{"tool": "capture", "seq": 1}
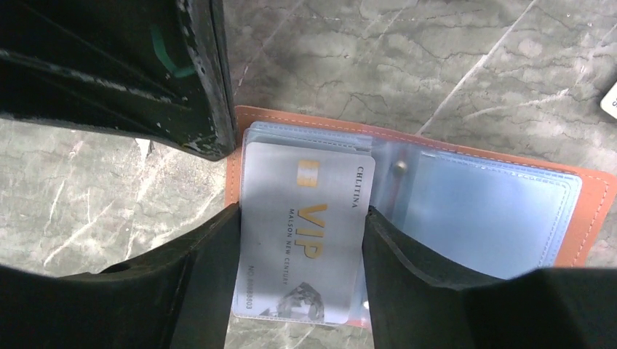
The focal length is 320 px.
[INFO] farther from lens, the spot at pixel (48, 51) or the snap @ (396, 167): the snap @ (396, 167)
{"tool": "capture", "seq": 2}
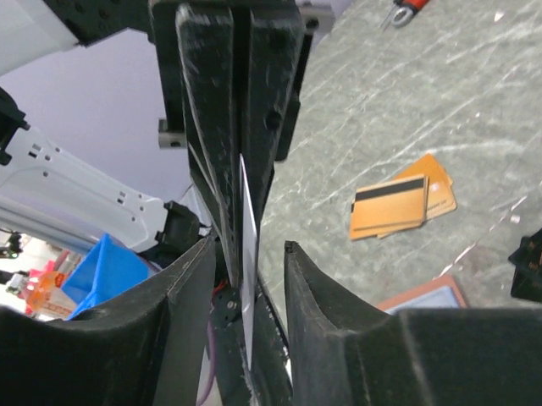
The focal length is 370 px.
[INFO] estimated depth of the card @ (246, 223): 172 millimeters
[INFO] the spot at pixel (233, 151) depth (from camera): 166 millimeters
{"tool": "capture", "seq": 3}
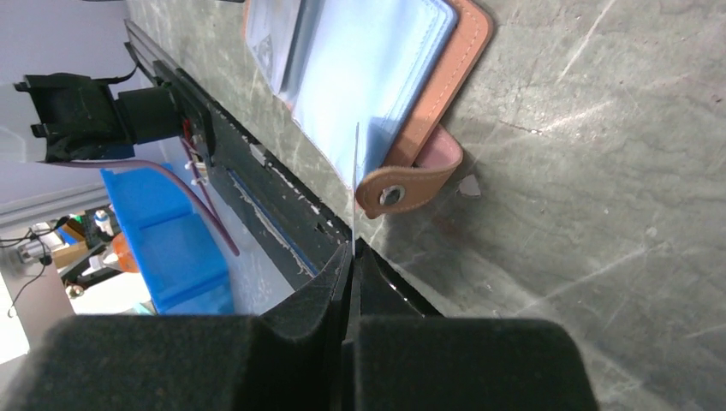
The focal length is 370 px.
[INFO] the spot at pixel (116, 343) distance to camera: 31 millimeters
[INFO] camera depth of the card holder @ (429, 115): 139 millimeters
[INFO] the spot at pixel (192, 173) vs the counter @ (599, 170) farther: the spot at pixel (192, 173)
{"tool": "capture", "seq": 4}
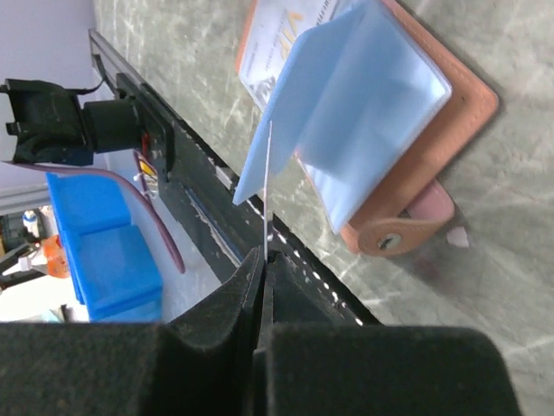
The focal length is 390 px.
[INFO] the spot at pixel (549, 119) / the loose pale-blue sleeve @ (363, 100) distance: 74 millimeters
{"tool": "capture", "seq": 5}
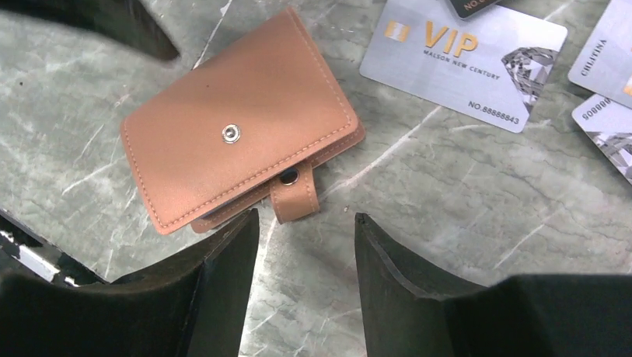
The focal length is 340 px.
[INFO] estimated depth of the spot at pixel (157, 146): 159 millimeters
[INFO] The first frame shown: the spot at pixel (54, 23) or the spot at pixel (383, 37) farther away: the spot at pixel (383, 37)
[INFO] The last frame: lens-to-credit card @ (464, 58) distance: 166 millimeters
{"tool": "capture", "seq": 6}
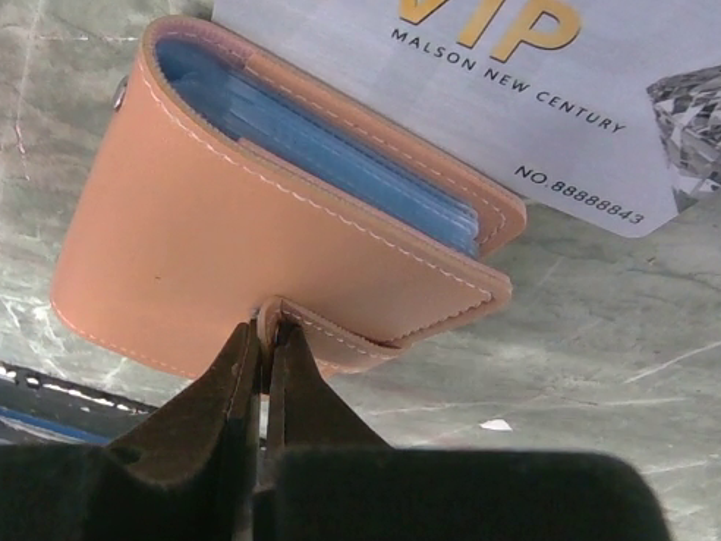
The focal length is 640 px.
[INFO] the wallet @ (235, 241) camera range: 118 millimeters
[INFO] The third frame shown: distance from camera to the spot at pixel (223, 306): 635 millimeters
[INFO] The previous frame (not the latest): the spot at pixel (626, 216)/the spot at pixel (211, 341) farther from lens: the spot at pixel (626, 216)
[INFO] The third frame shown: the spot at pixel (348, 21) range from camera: 151 millimeters
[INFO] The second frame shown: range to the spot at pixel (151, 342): 68 millimeters
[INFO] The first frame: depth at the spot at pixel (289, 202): 138 millimeters
